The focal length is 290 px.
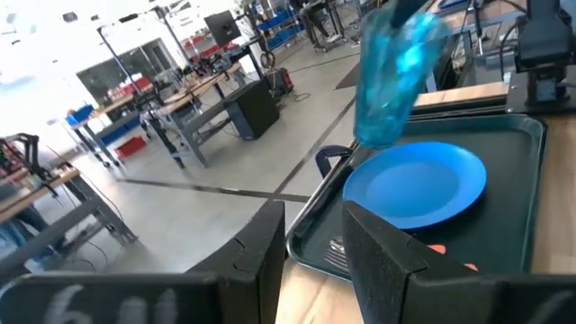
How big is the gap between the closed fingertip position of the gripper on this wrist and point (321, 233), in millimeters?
453

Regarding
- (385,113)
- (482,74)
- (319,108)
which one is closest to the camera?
(385,113)

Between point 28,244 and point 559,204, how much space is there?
9.978 feet

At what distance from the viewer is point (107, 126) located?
5122mm

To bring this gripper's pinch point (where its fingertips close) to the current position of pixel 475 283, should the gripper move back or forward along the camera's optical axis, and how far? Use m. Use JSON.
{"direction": "back", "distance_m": 0.068}

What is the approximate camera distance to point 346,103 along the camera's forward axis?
3.377m

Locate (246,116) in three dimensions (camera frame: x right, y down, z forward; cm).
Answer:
(-52.3, -57.2, 349.9)

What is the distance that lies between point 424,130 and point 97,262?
3110 millimetres

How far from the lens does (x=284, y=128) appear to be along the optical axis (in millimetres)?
3563

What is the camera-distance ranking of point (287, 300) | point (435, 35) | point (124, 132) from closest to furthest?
point (435, 35) < point (287, 300) < point (124, 132)

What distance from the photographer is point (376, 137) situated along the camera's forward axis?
389 mm

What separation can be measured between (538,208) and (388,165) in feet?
0.897

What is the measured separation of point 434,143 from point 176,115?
331.4cm

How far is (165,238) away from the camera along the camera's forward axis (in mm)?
2591

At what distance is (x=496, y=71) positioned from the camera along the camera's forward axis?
2.141 meters

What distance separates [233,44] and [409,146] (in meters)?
4.505

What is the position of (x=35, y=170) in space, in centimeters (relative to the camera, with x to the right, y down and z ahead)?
(-221.1, 5.4, 250.7)

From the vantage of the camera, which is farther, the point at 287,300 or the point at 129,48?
the point at 129,48

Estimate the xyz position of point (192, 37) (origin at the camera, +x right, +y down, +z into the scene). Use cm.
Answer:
(-170.4, -221.7, 506.1)

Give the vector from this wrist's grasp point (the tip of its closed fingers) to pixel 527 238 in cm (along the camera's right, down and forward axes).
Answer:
(28.9, 7.3, 25.2)

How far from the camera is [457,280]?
45mm

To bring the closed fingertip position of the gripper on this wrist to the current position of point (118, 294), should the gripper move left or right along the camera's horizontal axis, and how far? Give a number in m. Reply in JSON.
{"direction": "left", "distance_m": 0.031}

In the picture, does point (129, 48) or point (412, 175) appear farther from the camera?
point (129, 48)

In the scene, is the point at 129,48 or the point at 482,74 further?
the point at 129,48

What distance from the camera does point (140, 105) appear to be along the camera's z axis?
11.667 feet

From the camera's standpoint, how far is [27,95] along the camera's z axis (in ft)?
15.501

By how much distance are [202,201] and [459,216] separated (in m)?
2.689
